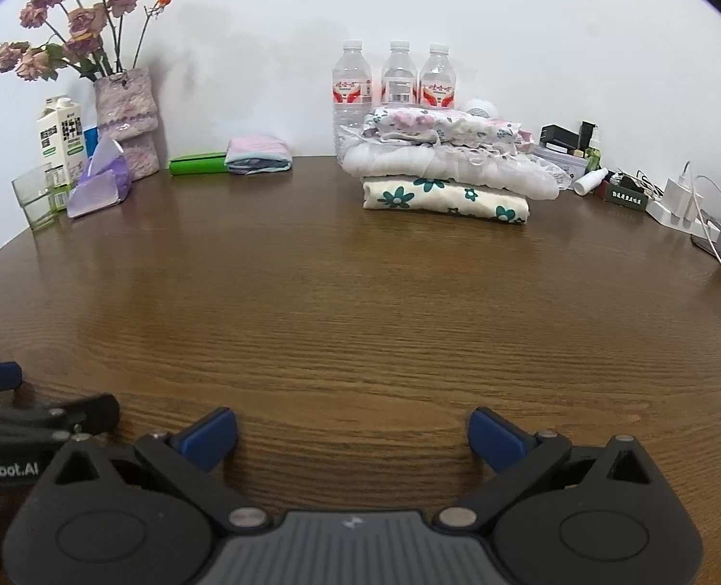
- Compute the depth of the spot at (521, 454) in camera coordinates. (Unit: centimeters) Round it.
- 9 cm
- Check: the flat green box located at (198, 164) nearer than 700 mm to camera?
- yes
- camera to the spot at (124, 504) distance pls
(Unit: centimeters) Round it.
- 5 cm
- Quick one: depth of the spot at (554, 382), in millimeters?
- 174 mm
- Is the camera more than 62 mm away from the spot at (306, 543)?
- no
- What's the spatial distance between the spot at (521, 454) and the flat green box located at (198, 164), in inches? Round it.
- 25 in
